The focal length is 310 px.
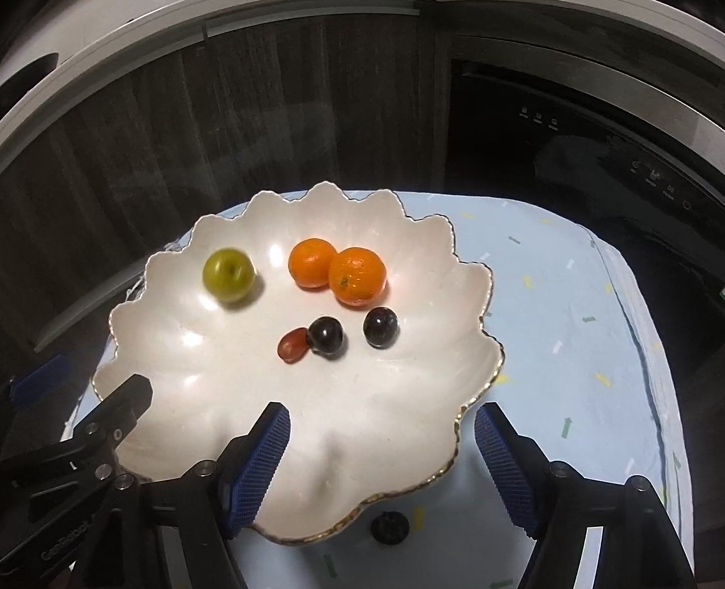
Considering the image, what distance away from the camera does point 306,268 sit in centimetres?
25.7

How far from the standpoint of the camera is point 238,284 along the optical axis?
0.252 meters

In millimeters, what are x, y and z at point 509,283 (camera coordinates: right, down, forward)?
(137, -12, 266)

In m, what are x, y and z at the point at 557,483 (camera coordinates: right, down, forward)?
(0.051, 0.048, 0.057)

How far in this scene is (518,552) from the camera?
117mm

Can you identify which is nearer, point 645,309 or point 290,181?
point 645,309

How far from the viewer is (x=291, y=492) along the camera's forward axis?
0.149 meters

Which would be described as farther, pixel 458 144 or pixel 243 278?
pixel 458 144

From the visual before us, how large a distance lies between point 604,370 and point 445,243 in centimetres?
17.0

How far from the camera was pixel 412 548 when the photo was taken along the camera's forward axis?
132mm

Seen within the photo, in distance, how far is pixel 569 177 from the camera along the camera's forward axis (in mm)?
354

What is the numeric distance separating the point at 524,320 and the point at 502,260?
0.250ft

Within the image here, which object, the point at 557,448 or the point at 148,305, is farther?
the point at 148,305

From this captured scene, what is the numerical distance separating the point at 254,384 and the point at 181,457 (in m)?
0.080

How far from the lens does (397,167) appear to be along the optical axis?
1.983 feet

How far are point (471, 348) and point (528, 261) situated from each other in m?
0.168

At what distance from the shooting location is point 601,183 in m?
0.306
